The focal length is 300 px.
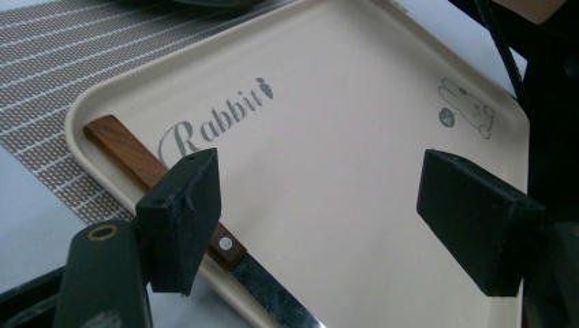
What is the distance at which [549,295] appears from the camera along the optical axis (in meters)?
0.063

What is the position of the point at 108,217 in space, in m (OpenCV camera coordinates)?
(-0.084, 0.025, 0.136)

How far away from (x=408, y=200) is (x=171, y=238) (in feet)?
0.612

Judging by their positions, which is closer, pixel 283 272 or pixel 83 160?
pixel 83 160

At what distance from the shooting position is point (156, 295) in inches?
5.02

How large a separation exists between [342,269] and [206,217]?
104 millimetres

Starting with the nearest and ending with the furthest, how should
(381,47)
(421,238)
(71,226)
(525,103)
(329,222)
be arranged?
(71,226) → (329,222) → (421,238) → (381,47) → (525,103)

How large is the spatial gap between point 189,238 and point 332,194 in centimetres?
12.7

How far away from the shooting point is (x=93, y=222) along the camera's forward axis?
0.133 meters

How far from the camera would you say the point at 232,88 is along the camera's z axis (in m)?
0.205

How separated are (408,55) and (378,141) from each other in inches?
6.28

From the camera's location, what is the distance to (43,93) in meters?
0.155

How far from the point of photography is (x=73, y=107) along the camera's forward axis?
0.141 metres

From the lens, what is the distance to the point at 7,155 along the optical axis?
135mm

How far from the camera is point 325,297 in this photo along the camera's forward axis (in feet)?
0.502

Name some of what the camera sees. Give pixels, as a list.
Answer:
- knife (153,175)

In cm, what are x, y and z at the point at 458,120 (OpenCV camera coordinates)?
(17.2, -4.4, 30.0)

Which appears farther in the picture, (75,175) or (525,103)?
(525,103)
